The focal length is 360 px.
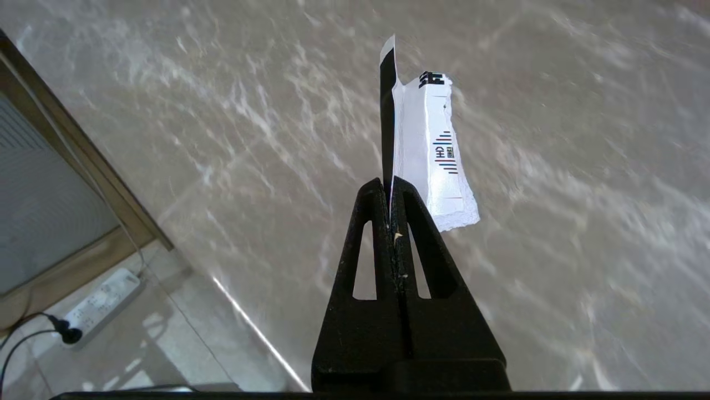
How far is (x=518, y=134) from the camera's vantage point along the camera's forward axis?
23.4 cm

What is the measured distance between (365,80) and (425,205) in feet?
0.567

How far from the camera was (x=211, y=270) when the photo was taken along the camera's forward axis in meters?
0.172

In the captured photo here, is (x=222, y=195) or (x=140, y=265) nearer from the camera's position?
(x=222, y=195)

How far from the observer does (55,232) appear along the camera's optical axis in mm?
870

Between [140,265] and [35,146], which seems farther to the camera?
[140,265]

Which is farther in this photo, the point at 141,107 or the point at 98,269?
the point at 98,269

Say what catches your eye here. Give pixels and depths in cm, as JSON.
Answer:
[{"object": "marble-look stone", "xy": [250, 138], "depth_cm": 22.3}, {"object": "wrapper", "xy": [430, 150], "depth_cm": 11.5}, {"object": "white power strip", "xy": [102, 305], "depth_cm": 94.3}]

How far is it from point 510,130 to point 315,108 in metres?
0.130

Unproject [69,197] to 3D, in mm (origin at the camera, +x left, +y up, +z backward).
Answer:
(693, 14, -846)

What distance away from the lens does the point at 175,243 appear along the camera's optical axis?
0.182 m

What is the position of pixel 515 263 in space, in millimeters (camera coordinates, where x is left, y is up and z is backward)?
(-79, -31, -180)

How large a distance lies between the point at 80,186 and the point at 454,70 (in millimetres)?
947

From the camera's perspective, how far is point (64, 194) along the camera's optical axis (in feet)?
2.736

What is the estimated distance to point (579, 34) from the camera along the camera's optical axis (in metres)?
0.310

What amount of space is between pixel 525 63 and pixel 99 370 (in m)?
1.117

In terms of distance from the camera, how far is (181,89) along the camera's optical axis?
247 millimetres

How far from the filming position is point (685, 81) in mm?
276
